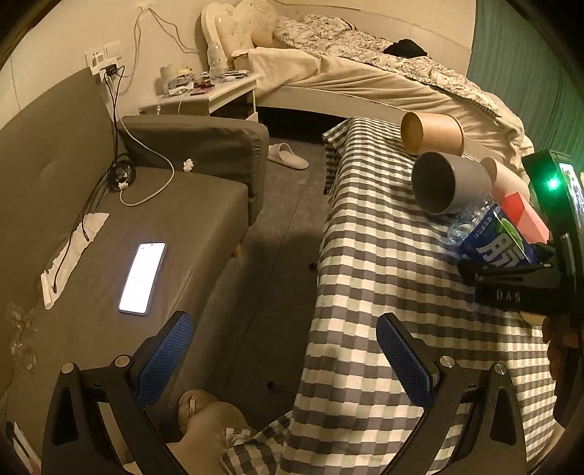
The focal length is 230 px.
Operator: Give the depth of point (132,164) relative to the camera. Report lengths in centimetres.
Robot: 57.9 cm.
Operator: What's the range from the camera to point (410,235) (centimetres)?
Robot: 19.8 cm.
Operator: Tell me if point (412,158) is beyond 12 cm from the camera. True or false?
Robot: True.
